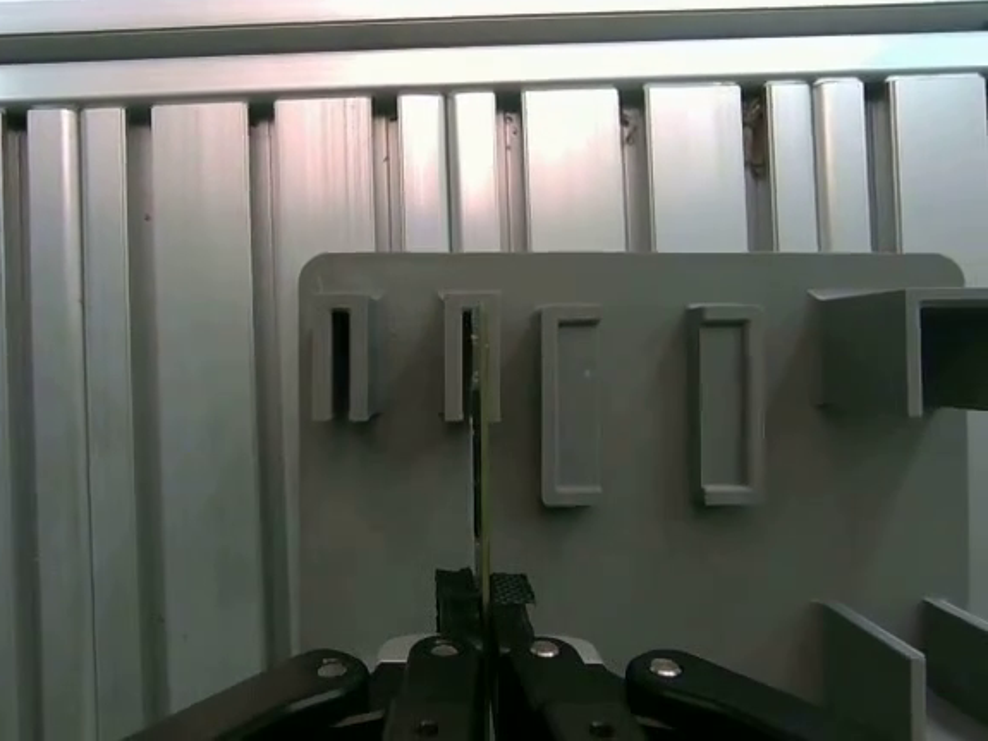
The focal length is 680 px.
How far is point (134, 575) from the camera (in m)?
0.215
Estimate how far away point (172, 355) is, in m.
0.217
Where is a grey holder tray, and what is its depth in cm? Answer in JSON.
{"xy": [731, 458], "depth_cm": 19.7}
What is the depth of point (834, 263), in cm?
20.8
